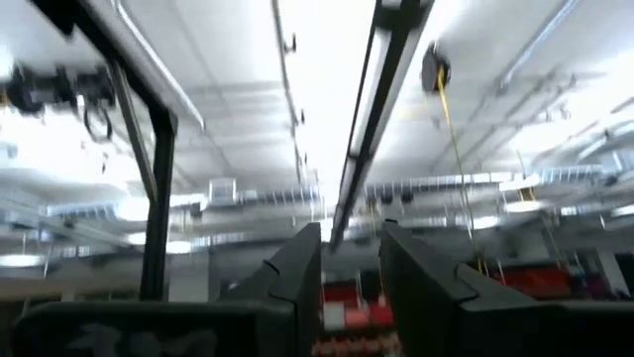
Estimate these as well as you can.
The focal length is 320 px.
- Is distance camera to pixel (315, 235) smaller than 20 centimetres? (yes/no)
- yes
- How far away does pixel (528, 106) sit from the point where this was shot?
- 325 centimetres
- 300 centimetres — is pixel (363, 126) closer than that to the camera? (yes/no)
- yes
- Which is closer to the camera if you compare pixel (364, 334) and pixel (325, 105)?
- pixel (364, 334)
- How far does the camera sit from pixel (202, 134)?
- 313 centimetres
